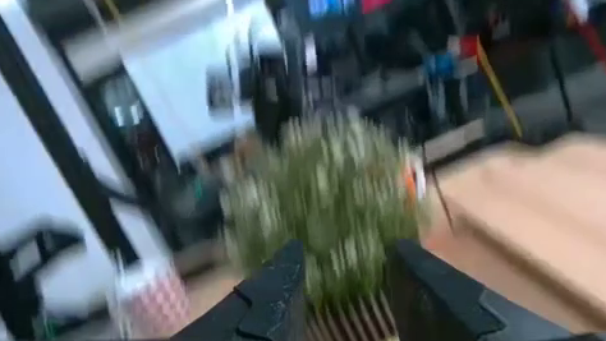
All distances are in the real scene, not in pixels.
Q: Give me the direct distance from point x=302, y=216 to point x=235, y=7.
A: roughly 2.89m
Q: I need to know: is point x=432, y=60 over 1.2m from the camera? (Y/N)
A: Y
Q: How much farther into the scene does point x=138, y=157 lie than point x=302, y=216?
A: Around 2.66m, I think.
